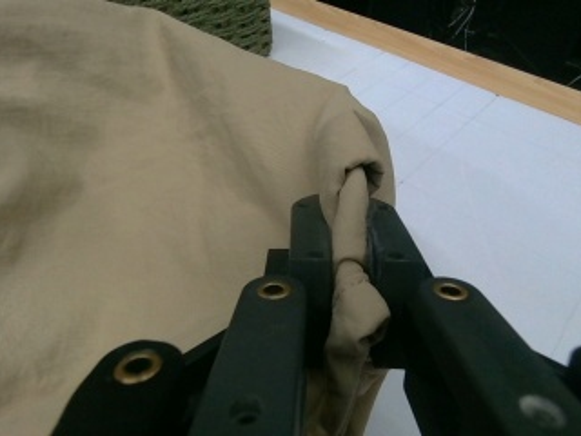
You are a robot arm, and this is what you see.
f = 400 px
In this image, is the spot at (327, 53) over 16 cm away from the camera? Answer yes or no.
yes
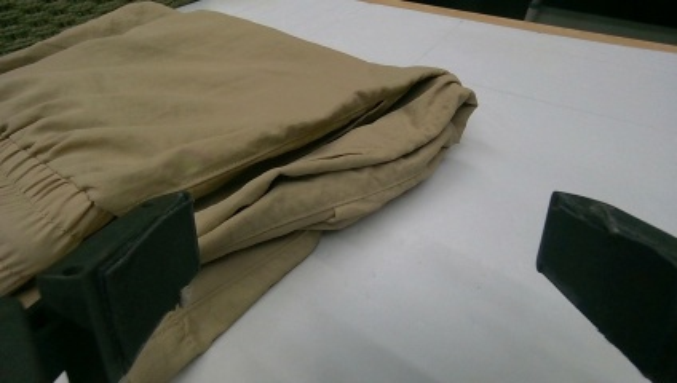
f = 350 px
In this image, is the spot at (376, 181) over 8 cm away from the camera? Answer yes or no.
yes
